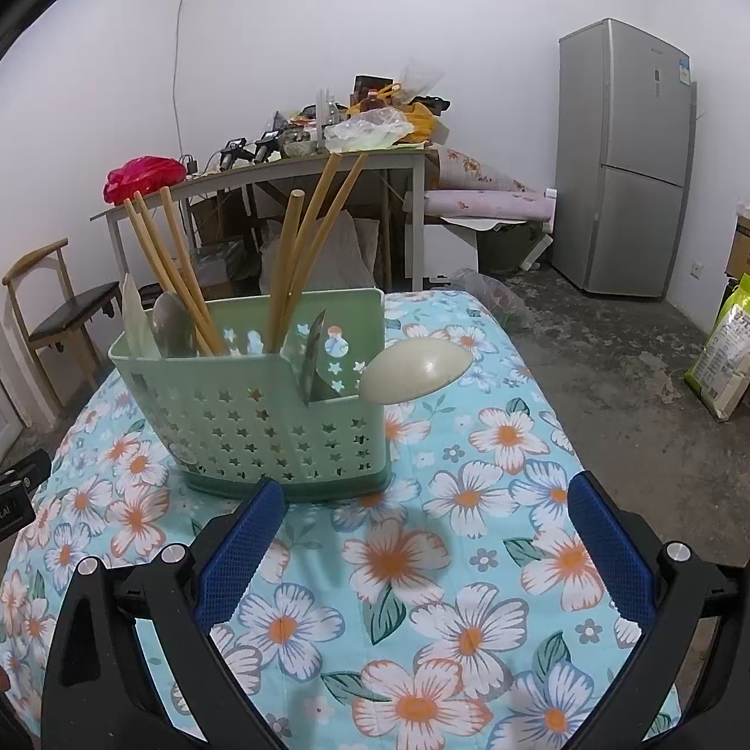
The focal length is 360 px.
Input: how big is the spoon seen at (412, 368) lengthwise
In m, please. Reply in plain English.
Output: The actual length of the spoon seen at (412, 368) is close to 0.053 m.
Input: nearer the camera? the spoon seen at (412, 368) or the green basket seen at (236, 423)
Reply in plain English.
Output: In the comparison between the spoon seen at (412, 368) and the green basket seen at (236, 423), the closer to the camera is the spoon.
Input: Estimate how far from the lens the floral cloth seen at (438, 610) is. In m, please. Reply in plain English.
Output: In this image, the depth of the floral cloth seen at (438, 610) is roughly 0.184 m.
